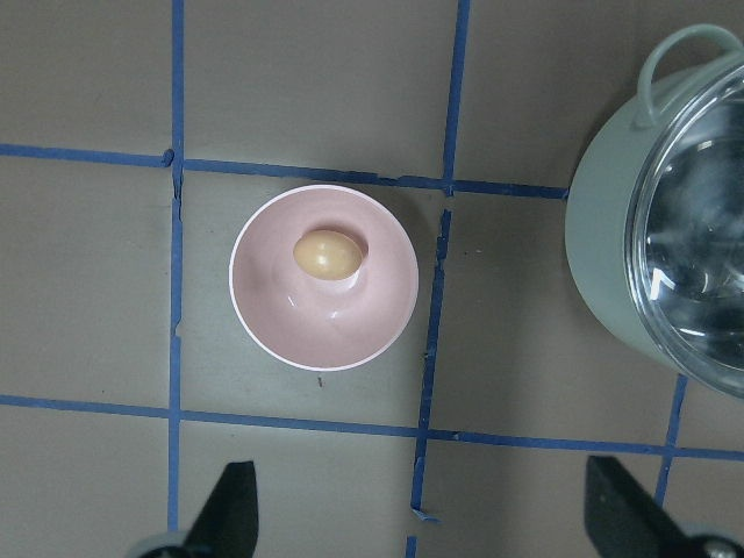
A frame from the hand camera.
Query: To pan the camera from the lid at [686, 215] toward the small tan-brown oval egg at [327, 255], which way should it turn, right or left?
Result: left
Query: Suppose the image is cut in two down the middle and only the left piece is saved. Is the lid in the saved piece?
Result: no
